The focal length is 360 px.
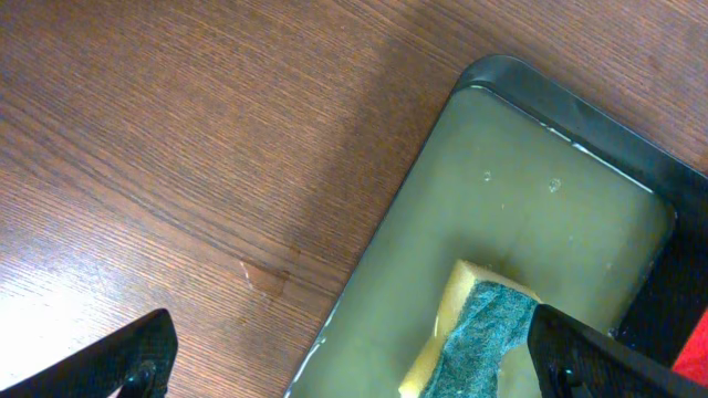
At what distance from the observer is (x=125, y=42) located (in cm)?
20.6

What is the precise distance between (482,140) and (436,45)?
2.58 inches

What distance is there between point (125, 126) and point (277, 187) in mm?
95

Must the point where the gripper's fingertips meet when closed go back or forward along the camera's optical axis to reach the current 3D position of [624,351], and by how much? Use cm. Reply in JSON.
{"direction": "back", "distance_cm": 2.7}

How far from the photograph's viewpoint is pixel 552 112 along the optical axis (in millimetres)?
212

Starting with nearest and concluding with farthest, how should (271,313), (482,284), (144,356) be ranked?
(144,356) < (482,284) < (271,313)

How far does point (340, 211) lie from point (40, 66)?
0.628 feet

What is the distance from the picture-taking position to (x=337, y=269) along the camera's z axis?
0.741 feet

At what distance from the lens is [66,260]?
0.699ft

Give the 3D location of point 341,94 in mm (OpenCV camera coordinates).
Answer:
(-9, -64, 218)

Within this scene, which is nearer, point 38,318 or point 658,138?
point 38,318

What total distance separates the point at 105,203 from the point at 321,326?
0.492 feet

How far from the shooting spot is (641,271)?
0.779ft

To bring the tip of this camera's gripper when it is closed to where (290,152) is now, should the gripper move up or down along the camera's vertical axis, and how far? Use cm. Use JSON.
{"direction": "up", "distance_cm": 6.3}

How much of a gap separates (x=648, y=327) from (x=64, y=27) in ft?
1.280

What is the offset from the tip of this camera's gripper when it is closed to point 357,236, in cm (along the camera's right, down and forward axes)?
(0.2, -1.1, 13.0)

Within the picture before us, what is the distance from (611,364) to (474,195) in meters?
0.166

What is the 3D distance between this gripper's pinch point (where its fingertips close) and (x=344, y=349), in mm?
146

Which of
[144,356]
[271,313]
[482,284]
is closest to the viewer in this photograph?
[144,356]

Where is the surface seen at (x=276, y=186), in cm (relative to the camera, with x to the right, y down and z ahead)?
(-4.8, -0.8, 21.9)

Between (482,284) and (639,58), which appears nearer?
(482,284)

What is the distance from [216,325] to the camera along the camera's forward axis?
0.731 feet

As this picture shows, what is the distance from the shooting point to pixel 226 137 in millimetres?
215

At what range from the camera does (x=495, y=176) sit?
0.745ft

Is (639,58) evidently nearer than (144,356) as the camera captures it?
No

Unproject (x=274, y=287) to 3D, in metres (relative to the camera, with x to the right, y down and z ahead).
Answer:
(-0.050, 0.055, 0.224)

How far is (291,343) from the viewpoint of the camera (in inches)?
8.94
